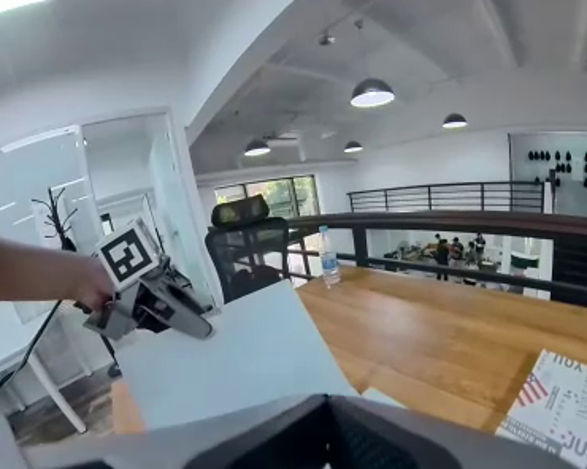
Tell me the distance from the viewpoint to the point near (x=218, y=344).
about 0.35 metres
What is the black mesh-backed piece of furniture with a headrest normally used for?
It is a chair, normally used for sitting at a desk.
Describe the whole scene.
A wooden table with a large pale sheet or board on it stands beside a railing on an upper level, overlooking a room where people are gathered below. A clear plastic bottle and a printed item are also on the table, and a hand on the left holds a gripper device with a black-and-white square marker. Dome-shaped lamps hang from the ceiling.
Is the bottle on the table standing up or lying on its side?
The bottle is standing up.
